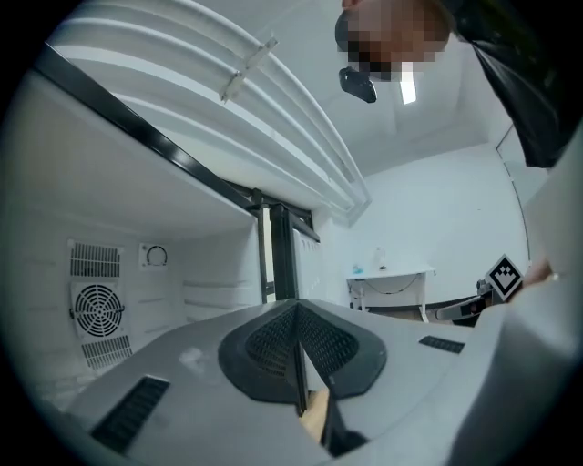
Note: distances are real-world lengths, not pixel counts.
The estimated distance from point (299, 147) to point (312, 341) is 119.4 centimeters.
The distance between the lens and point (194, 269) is 24.1 centimeters.
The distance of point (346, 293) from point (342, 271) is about 37.3 centimeters.
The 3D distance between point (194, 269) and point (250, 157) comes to 90.3 centimeters.
